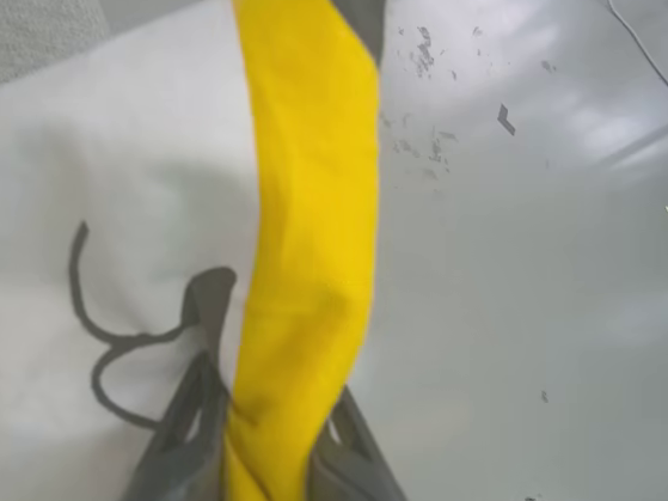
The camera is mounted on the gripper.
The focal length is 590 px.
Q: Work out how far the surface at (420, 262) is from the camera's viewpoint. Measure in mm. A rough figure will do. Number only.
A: 786
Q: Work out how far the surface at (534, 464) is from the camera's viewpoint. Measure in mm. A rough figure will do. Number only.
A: 773
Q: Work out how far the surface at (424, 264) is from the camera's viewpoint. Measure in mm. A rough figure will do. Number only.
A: 786
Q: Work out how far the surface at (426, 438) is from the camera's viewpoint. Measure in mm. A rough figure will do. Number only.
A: 670
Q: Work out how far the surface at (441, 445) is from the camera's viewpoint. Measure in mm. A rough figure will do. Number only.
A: 678
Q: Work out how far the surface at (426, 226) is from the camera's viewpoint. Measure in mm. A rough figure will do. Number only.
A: 815
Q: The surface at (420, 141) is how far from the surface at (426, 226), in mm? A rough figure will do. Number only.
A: 136
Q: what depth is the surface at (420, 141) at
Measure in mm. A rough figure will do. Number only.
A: 877
